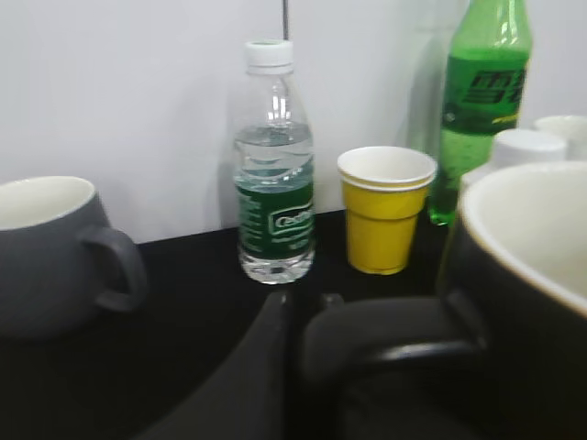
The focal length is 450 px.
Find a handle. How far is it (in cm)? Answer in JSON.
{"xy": [111, 238], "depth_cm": 26.5}
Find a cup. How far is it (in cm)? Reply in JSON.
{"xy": [373, 228], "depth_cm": 32.9}
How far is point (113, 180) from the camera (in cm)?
36.0
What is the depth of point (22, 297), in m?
0.266
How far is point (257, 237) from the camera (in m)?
0.319
